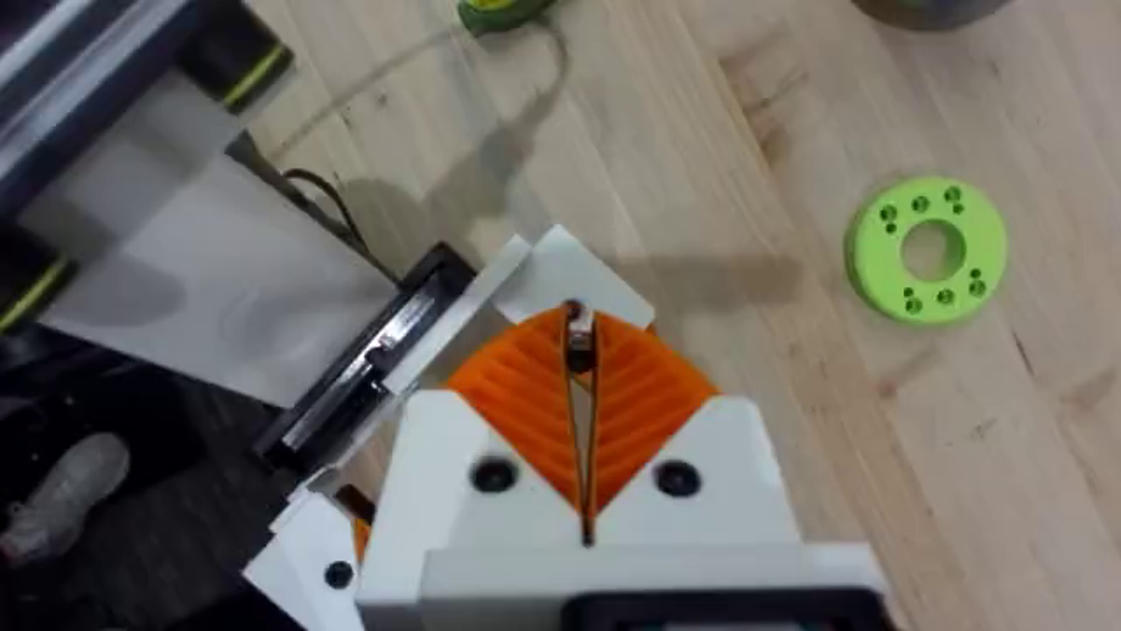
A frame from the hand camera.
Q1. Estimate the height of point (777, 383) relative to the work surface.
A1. 0.0 cm

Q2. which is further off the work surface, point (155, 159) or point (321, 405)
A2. Point (155, 159)

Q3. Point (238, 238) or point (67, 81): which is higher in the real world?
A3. Point (67, 81)

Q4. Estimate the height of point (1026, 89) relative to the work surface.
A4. 0.0 cm

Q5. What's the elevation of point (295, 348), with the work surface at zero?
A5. 21.2 cm

